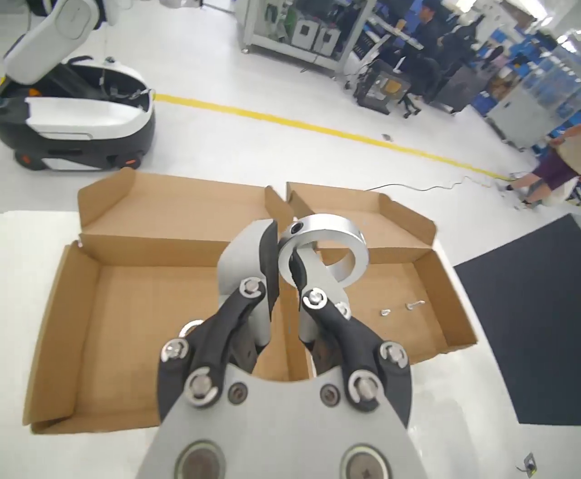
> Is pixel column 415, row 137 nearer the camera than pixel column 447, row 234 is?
No.
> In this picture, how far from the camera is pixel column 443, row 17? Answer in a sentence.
The distance between the camera and pixel column 443, row 17 comes out to 2.41 m.
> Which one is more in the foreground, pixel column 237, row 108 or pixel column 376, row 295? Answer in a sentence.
Between pixel column 237, row 108 and pixel column 376, row 295, the one more in the foreground is pixel column 376, row 295.
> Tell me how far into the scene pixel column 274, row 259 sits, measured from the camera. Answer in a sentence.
In this image, the depth of pixel column 274, row 259 is roughly 0.12 m.
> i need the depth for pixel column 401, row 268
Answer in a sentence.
From where the picture was taken, pixel column 401, row 268 is about 0.53 m away.
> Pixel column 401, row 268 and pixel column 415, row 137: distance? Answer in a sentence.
The actual distance between pixel column 401, row 268 and pixel column 415, row 137 is close to 2.92 m.
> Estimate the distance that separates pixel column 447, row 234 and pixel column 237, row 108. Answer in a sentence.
Between pixel column 447, row 234 and pixel column 237, row 108, the distance is 2.18 m.
